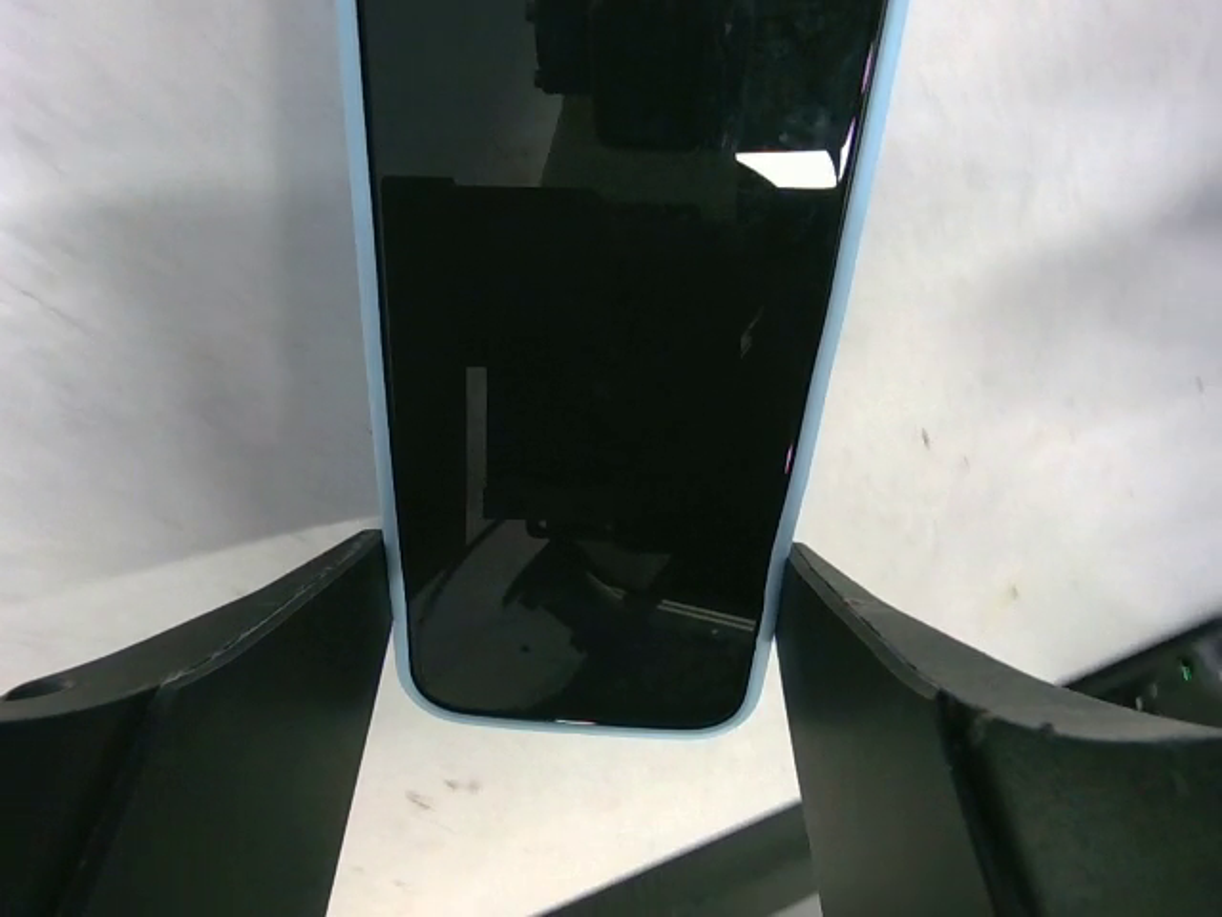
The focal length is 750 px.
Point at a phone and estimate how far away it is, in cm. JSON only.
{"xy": [613, 191], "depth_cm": 10.6}
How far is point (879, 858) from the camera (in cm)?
8.8
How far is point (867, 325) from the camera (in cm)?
18.5
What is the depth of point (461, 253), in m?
0.109
